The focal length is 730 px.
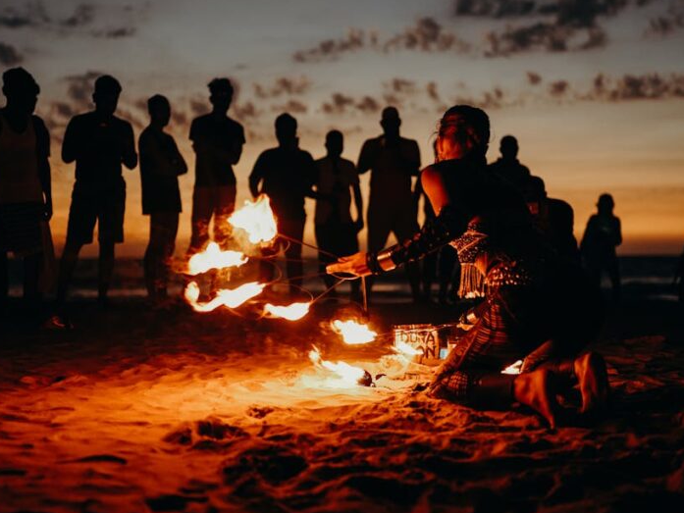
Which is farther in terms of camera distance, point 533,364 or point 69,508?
point 533,364

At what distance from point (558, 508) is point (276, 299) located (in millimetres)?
7360

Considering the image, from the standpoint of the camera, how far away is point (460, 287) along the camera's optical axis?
15.5 ft

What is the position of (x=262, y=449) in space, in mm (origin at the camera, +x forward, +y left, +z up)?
(3464, 375, -914)

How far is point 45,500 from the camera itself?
2.90 m

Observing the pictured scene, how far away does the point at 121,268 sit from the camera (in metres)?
42.0

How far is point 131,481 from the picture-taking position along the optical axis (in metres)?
3.14

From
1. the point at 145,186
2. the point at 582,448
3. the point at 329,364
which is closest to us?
the point at 582,448

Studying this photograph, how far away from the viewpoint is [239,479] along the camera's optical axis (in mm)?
3131

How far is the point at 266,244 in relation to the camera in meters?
5.17

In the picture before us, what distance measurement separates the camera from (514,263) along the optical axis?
13.4 ft

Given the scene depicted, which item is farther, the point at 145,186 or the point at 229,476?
the point at 145,186

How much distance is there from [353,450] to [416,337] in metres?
2.24

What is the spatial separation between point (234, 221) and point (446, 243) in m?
1.70

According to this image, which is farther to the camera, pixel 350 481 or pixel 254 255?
pixel 254 255

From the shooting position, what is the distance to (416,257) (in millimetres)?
4149

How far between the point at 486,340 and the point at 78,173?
17.2 feet

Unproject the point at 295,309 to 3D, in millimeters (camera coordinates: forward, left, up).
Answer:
(4890, 307, -354)

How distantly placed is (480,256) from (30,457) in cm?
257

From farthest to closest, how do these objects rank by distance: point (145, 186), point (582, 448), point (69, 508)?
1. point (145, 186)
2. point (582, 448)
3. point (69, 508)

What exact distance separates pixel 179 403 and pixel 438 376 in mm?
1612

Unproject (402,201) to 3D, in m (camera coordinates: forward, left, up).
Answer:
(9.64, -0.80, 0.72)

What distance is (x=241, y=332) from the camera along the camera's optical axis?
771 centimetres
